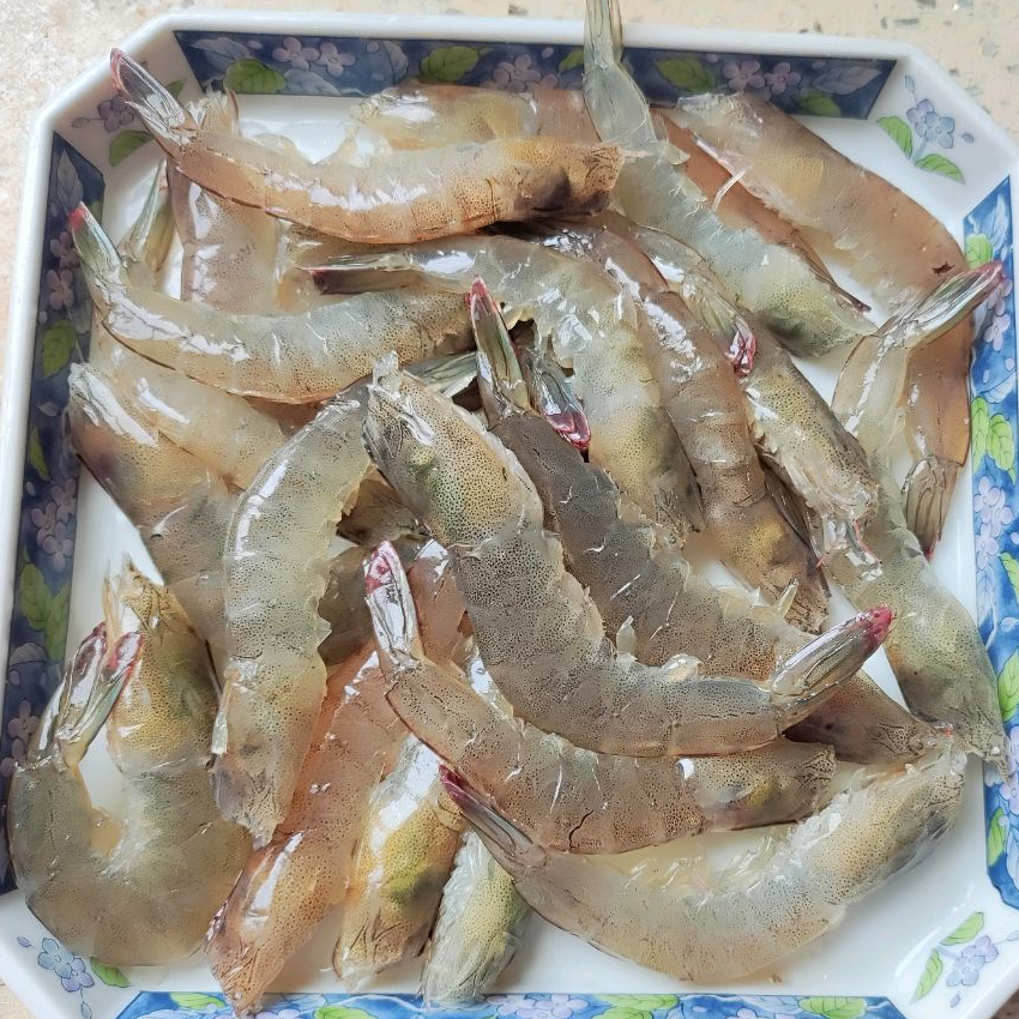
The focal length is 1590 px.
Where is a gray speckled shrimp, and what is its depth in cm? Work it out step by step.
Position in the image: (856, 526)
Edges: (646, 231), (999, 758)
Size in pixels = sqrt((999 - 646)^2 + (758 - 231)^2) = 634 px
Real size ≈ 13.0 cm
Distance from the camera = focal length * real size / size in pixels = 1590 * 13.0 / 634 = 32.6 cm
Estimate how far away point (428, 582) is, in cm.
31.9
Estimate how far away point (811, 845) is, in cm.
32.0
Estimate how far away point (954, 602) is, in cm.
33.0
